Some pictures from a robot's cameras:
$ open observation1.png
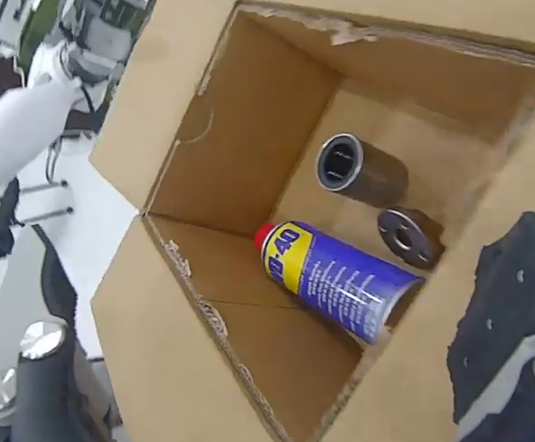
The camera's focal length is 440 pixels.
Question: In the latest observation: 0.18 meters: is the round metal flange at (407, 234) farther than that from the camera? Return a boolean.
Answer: true

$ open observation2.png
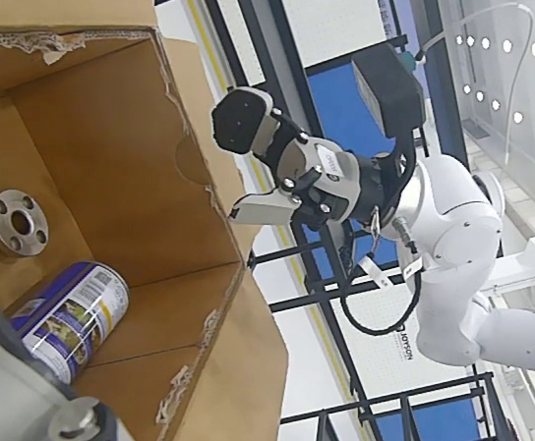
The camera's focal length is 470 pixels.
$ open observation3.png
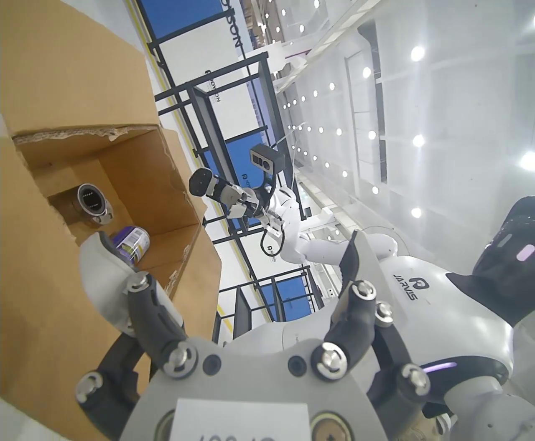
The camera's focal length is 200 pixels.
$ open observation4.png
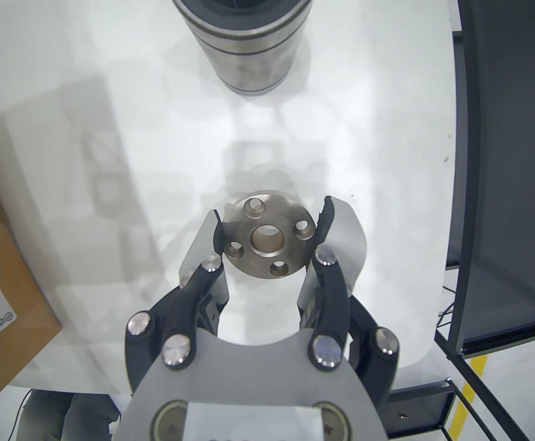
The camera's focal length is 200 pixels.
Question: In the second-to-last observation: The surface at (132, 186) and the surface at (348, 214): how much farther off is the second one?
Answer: Around 5.598 meters, I think.

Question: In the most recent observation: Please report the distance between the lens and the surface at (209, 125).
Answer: It's 0.131 meters away.

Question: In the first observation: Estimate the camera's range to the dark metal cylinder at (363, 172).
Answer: The dark metal cylinder at (363, 172) sits about 0.352 meters away.

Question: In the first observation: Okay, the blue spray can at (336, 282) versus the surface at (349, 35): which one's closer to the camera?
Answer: It looks like the surface at (349, 35) is nearer.

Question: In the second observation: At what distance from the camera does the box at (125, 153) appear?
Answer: About 0.484 meters from the camera.

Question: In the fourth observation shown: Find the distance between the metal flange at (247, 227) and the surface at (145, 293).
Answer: Just about 0.134 meters.

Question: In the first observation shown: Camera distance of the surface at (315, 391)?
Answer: About 0.286 meters.

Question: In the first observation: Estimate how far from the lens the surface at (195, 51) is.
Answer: Estimated at 0.420 meters.

